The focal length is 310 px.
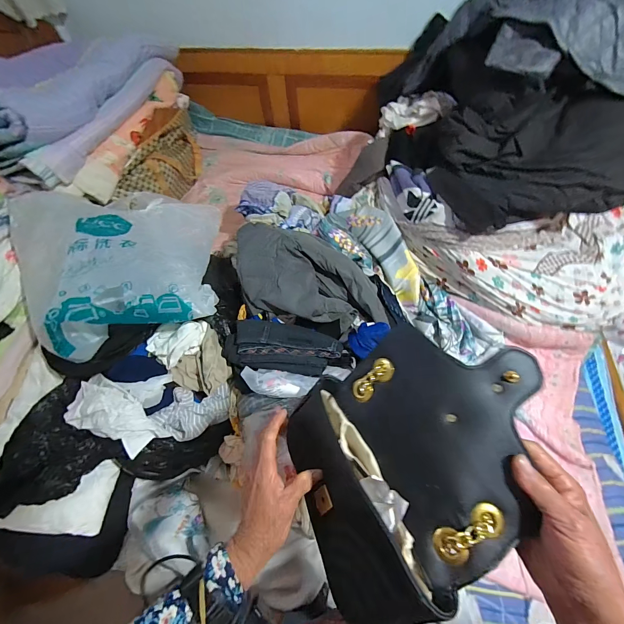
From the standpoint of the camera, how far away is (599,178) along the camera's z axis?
692 mm

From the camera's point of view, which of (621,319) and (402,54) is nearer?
(621,319)

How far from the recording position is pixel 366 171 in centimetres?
110.8

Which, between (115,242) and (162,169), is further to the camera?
(162,169)

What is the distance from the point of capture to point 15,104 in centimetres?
79.5

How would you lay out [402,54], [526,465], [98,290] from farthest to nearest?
[402,54]
[98,290]
[526,465]

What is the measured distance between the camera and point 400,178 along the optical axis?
3.054 ft

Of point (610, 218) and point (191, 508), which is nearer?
point (191, 508)

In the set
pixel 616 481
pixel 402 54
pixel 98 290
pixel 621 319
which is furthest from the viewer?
pixel 402 54

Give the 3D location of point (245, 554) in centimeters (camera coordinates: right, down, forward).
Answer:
(-6.8, 24.7, 31.7)

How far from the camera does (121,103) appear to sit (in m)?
1.069

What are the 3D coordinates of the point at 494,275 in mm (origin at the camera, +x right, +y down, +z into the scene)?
(497, -99, 849)

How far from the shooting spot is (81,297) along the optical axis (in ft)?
2.117

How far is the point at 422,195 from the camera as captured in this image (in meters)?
0.885

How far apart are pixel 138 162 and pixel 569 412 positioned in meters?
1.578

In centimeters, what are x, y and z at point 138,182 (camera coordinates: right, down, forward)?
(-65.2, -48.7, 117.2)

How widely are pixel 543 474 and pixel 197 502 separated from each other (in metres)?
0.738

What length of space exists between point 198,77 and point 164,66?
313 millimetres

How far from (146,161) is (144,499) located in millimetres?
1129

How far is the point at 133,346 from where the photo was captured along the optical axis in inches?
30.83

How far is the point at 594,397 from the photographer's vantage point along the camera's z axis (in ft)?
2.798

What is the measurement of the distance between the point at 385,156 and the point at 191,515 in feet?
3.898

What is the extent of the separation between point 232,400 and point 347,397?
498mm
